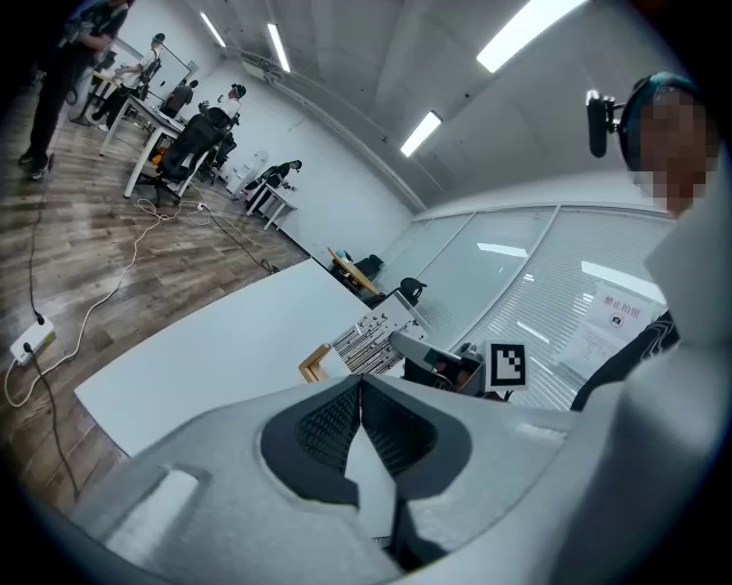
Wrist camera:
Please report the distance between the lens and pixel (474, 283). (in cm) Tell me briefly. Approximately 128cm.
Check which of pixel (214, 257) and pixel (483, 177) is farther from the camera. Tell me briefly. That would be pixel (483, 177).
Which has the larger distance to the camera, pixel (288, 319) or pixel (478, 362)? Tell me briefly. It would be pixel (288, 319).
i need the depth for pixel (374, 195)
(in cm) Tell me briefly. Roughly 400cm.
In the actual world, pixel (288, 319) is how far from pixel (478, 362) in cm? Tell me briefly. Roughly 36cm in a straight line.
Tell me how far into the scene pixel (357, 134) sits, measured from the camera. (in cm) Tell me briefly. Around 313cm.
